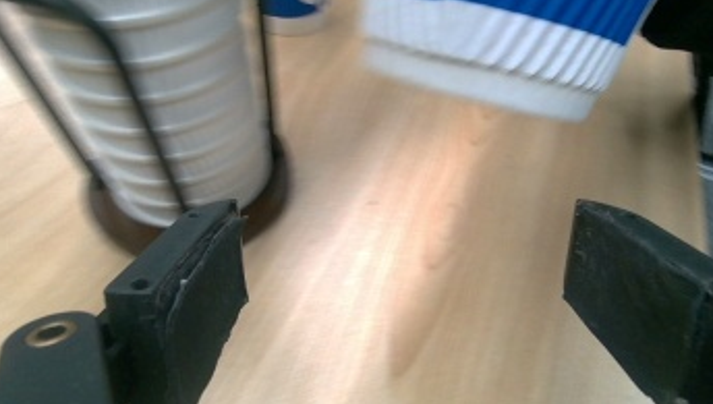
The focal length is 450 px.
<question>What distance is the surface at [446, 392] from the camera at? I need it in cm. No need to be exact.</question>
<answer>roughly 18 cm</answer>
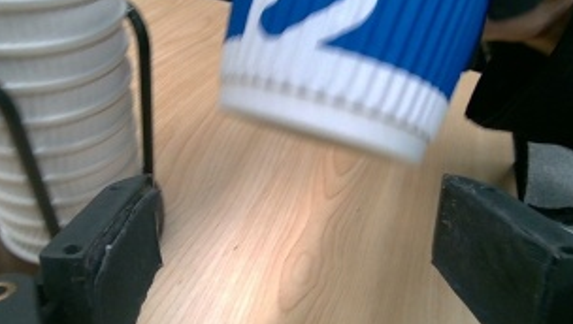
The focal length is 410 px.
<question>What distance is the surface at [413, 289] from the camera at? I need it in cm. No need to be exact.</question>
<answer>roughly 25 cm</answer>
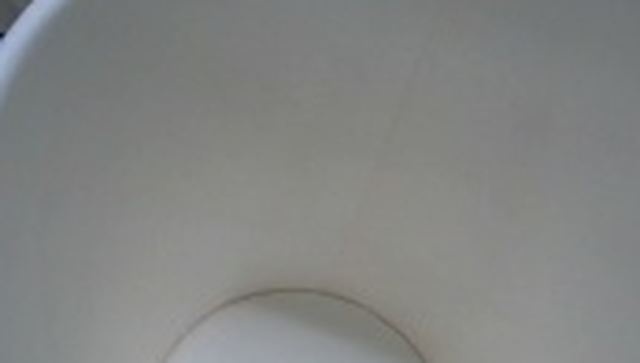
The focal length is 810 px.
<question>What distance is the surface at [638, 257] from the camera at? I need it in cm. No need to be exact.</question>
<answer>roughly 9 cm</answer>
